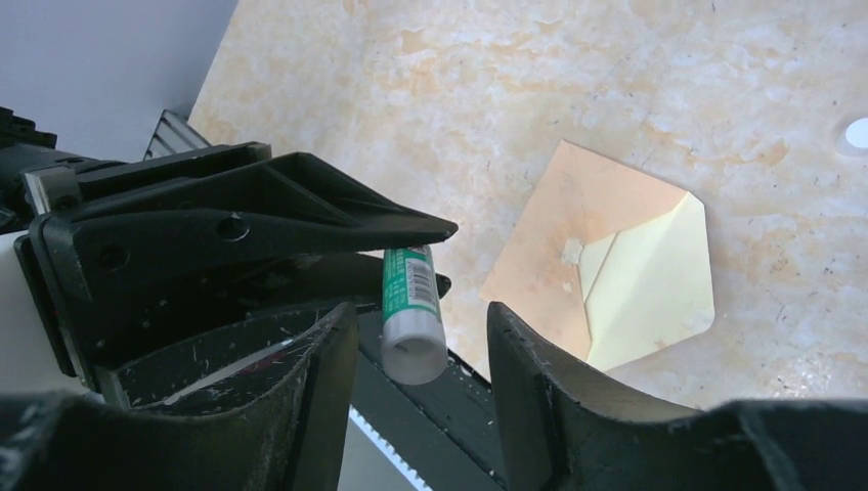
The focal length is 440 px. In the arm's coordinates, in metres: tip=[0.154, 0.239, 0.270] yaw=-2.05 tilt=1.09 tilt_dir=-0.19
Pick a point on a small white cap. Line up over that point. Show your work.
Small white cap: pixel (414, 352)
Spot straight below the gripper: (422, 309)
Error right in the picture ≈ 0.007 m
Error up in the picture ≈ -0.012 m
Picture right, in the arm's axes = (cos(yaw), sin(yaw)) = (cos(-2.05), sin(-2.05)) = (-0.461, -0.887)
Picture up, in the arm's axes = (-sin(yaw), cos(yaw)) = (0.887, -0.461)
Move = error right × picture right + error up × picture up = 0.007 × (-0.461, -0.887) + (-0.012) × (0.887, -0.461) = (-0.014, -0.001) m
Goal = tip + move = (0.154, 0.239) + (-0.014, -0.001) = (0.140, 0.238) m
Length of the move = √((-0.014)² + (-0.001)²) = 0.014 m
Lined up already (within 0.02 m)? 0.014 < 0.02, so yes
